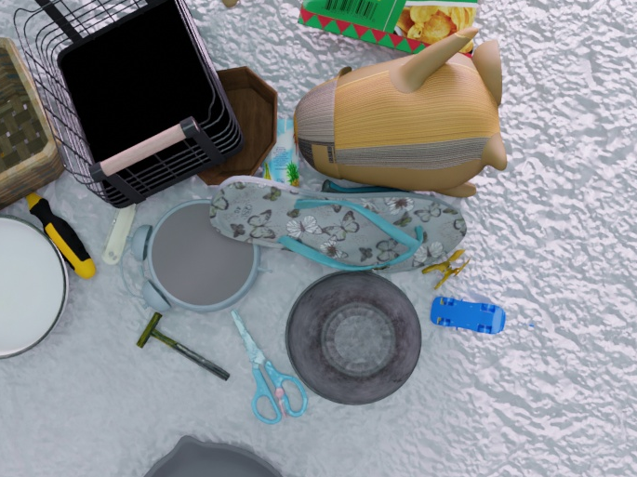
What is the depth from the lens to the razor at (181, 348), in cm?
92.9
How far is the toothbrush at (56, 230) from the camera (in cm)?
95.2
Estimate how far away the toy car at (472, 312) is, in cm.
90.5
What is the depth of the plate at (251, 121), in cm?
91.2
